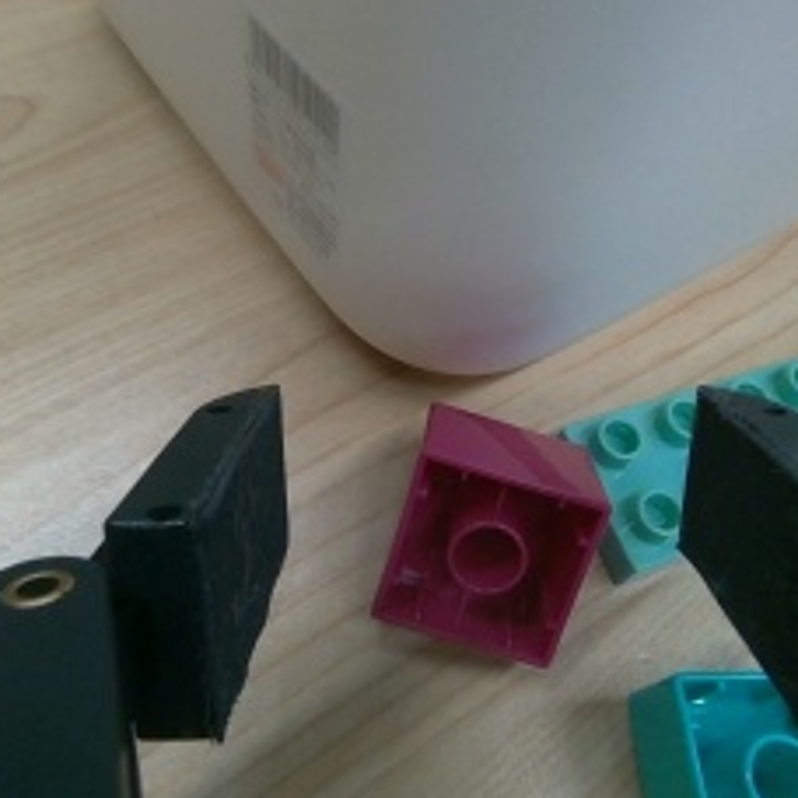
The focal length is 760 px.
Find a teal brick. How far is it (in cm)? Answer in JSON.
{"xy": [638, 439], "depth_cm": 14.9}
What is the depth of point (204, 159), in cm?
18.4
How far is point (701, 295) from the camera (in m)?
0.188
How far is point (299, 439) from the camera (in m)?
0.151
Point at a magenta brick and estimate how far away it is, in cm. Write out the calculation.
Location: (502, 523)
Opposite edges: (466, 641), (527, 433)
Apparent size = sqrt((527 - 466)^2 + (641 - 433)^2) = 217 px
Actual size ≈ 3.7 cm
Depth = focal length * actual size / apparent size = 760 * 3.7 / 217 = 13.0 cm
